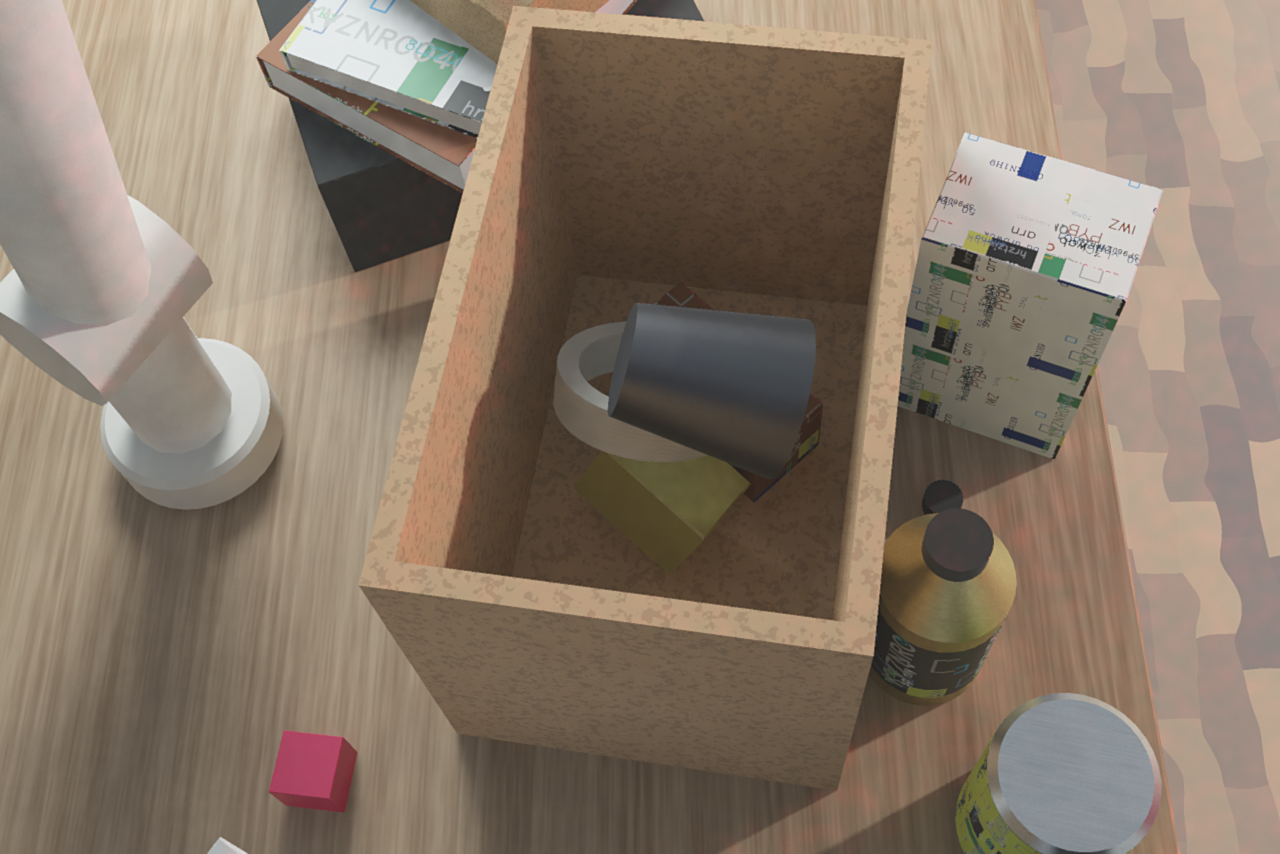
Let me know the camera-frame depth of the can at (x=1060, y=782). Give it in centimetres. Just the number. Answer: 61.7
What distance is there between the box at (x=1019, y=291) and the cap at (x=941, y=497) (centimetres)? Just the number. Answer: 14.6
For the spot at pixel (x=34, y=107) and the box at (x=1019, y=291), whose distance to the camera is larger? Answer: box at (x=1019, y=291)
